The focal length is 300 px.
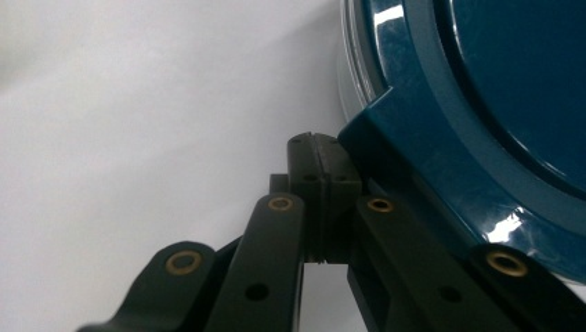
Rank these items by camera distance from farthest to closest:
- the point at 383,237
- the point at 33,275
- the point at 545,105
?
1. the point at 33,275
2. the point at 545,105
3. the point at 383,237

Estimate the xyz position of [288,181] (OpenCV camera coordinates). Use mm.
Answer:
(-1, 5, 89)

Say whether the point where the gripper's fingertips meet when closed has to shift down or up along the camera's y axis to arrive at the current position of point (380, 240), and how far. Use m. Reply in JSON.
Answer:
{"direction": "down", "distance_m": 0.020}

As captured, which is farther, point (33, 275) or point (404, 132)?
point (33, 275)

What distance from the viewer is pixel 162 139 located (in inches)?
4.89

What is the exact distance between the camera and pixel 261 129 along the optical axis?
13.0cm

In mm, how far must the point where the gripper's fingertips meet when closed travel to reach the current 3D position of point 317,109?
35

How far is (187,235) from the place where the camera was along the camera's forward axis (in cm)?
12.2

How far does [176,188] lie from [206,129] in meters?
0.028

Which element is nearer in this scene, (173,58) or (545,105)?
(545,105)

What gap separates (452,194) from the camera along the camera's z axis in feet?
0.250

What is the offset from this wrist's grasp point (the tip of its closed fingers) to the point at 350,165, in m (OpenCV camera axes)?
(0.013, 0.004, -0.017)

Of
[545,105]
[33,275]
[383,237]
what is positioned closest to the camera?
[383,237]

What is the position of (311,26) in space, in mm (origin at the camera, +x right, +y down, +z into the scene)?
(9, -65, 139)

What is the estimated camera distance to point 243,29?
0.134 meters

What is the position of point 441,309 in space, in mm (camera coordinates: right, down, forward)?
(23, 22, 47)

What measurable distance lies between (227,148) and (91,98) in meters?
0.058

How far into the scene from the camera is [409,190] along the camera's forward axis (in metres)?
0.083

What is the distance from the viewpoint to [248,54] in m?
0.133

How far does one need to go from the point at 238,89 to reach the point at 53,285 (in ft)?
0.344

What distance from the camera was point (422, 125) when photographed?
0.078m

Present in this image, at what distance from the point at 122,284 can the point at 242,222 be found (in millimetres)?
52

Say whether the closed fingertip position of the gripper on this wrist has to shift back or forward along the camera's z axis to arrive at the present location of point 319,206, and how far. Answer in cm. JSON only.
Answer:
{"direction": "back", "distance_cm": 2.3}

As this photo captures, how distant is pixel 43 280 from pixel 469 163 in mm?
151

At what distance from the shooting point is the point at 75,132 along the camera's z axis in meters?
0.120

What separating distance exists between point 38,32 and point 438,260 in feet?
0.537
